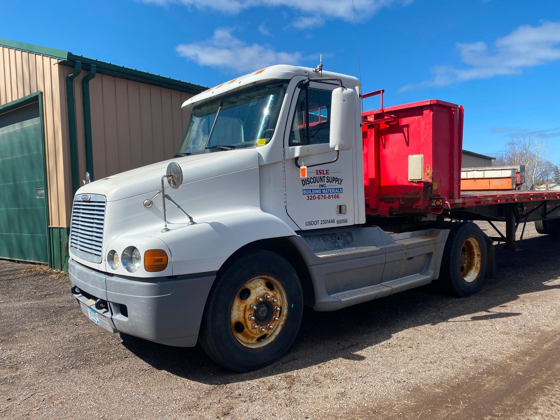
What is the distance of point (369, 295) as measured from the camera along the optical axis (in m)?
4.74

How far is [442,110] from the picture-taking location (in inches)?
241

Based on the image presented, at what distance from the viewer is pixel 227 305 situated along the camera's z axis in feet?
12.1

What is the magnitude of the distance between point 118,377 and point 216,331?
1.08 metres

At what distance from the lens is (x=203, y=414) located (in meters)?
3.17

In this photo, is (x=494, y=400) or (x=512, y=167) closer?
(x=494, y=400)

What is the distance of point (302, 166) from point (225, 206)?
0.97 metres

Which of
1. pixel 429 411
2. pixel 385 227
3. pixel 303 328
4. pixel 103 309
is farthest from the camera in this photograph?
pixel 385 227

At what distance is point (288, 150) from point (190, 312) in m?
1.90

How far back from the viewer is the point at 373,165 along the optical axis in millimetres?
6453

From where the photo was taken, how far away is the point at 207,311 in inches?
142

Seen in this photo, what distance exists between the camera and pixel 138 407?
3.30 m

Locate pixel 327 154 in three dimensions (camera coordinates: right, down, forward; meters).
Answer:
(0.52, -0.61, 4.62)

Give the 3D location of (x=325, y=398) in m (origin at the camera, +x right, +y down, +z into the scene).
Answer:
(0.37, 1.50, 3.36)

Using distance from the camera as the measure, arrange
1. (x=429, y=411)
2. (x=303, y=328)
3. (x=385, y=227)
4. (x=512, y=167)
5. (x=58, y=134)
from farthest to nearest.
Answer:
(x=512, y=167)
(x=58, y=134)
(x=385, y=227)
(x=303, y=328)
(x=429, y=411)

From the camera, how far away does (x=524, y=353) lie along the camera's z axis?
418 cm

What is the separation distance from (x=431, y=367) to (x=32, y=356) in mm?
4035

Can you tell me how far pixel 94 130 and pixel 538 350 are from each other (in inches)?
335

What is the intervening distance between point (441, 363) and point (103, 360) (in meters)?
3.30

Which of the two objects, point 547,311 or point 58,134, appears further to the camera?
point 58,134

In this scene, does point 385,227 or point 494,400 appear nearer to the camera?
point 494,400

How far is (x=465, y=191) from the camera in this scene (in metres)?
10.3

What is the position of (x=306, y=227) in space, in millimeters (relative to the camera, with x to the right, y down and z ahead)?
(284, 192, 4551)
